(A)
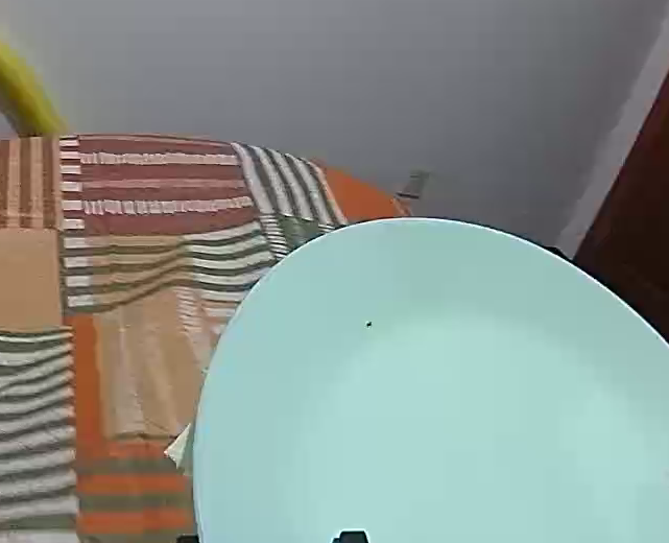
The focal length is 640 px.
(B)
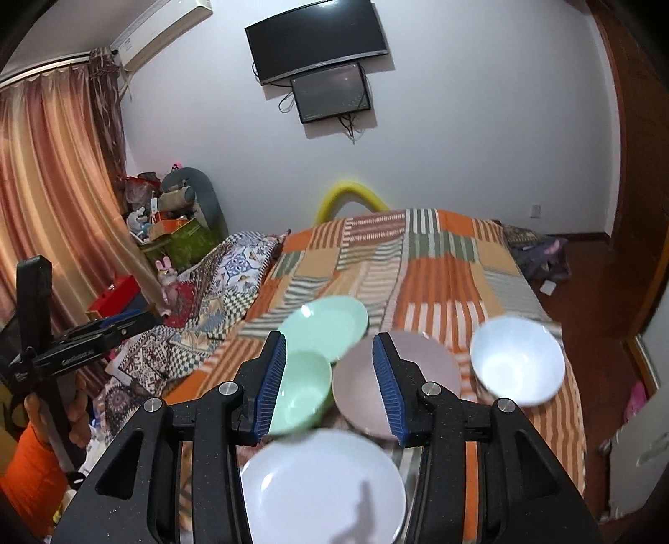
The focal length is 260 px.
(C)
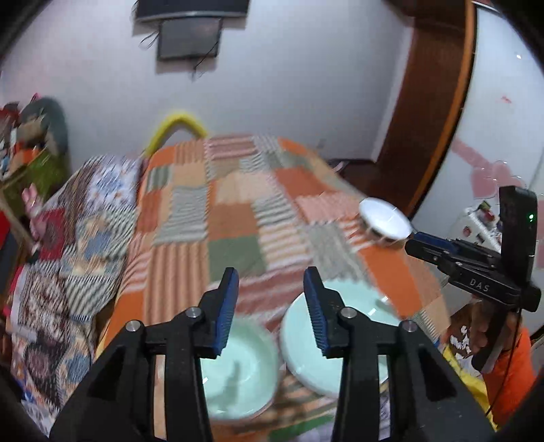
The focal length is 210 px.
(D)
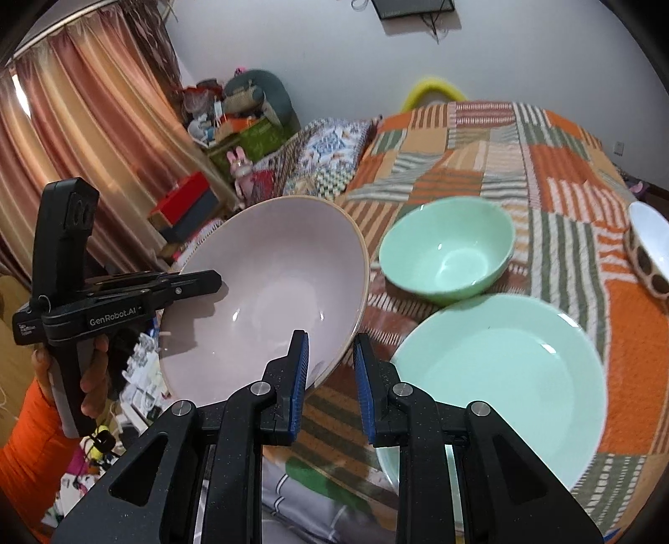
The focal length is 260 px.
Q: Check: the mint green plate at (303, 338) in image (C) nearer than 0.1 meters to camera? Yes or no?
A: no
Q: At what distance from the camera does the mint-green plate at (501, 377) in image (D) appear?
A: Around 0.16 meters.
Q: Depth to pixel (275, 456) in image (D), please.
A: Its depth is about 0.22 meters.
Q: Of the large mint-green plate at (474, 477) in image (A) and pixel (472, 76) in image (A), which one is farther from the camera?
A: Pixel (472, 76) in image (A), I'd say.
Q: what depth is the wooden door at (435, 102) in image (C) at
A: Roughly 1.30 meters from the viewpoint.
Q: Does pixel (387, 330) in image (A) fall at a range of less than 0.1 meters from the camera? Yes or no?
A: no
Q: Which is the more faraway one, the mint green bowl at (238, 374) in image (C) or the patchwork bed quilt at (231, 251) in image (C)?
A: The patchwork bed quilt sits farther back.
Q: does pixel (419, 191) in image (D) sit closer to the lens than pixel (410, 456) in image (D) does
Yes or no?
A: no
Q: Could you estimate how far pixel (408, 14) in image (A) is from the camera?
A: Depth: 1.59 meters.
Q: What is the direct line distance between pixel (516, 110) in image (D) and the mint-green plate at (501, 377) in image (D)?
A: Estimated: 0.73 meters.
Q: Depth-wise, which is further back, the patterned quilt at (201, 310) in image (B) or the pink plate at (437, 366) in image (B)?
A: The patterned quilt is farther.
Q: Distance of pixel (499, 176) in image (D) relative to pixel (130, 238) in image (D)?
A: Estimated: 1.75 meters.
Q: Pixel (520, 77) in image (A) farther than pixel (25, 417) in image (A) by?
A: Roughly 1.52 meters farther from the camera.
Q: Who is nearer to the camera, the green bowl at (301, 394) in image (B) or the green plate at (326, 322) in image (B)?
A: The green bowl is closer to the camera.
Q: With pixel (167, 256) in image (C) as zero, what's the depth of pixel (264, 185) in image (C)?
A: Something like 0.23 meters.
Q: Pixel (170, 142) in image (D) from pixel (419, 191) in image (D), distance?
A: My estimate is 1.69 meters.
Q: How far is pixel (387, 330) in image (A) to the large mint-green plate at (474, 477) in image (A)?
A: I get 0.05 meters.
